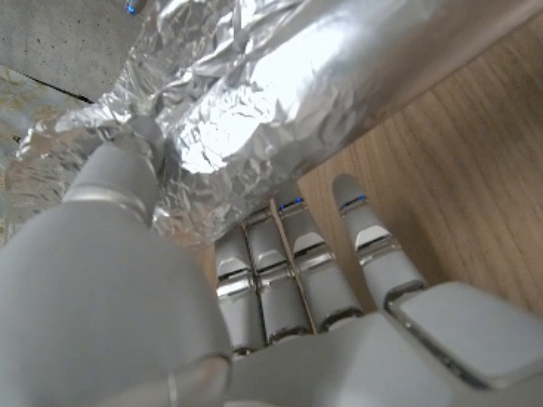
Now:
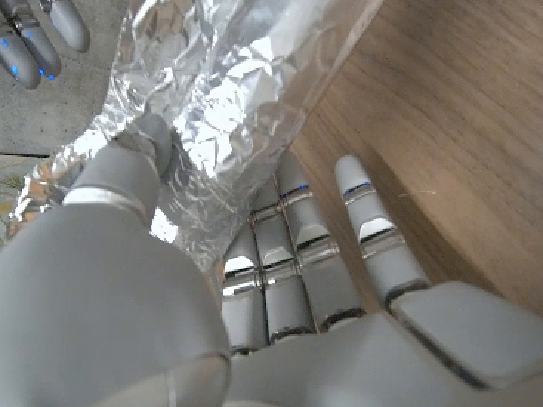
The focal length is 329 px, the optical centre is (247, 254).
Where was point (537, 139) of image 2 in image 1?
[535, 302]
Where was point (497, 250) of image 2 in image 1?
hidden
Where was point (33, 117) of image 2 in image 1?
hidden
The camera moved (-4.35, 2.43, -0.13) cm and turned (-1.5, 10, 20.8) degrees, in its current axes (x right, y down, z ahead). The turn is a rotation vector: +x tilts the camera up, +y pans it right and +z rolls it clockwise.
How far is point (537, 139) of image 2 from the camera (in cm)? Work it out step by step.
Same point in image 1: (535, 302)
Lens distortion: small, but non-square pixels can throw off triangulation
Depth ≈ 14.9 cm
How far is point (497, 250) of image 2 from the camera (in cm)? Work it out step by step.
Same point in image 1: hidden, so can't triangulate
Depth ≈ 16.2 cm
